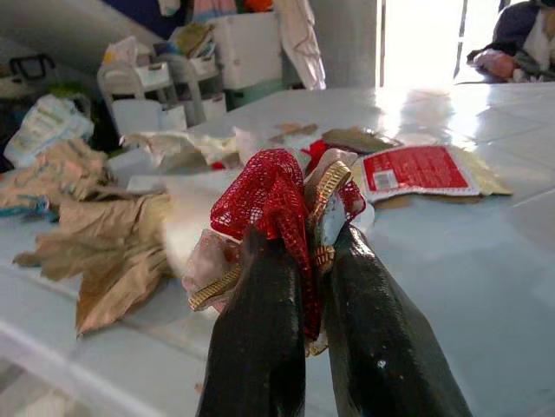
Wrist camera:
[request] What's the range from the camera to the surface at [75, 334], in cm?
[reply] 19.9 centimeters
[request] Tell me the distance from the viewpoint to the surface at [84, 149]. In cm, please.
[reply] 38.6 centimeters
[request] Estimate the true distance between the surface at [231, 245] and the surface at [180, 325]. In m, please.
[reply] 0.107 meters
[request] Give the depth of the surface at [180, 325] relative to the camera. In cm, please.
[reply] 19.6 centimeters
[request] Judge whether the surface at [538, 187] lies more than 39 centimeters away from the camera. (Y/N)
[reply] N
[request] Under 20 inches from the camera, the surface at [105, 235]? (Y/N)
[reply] Y
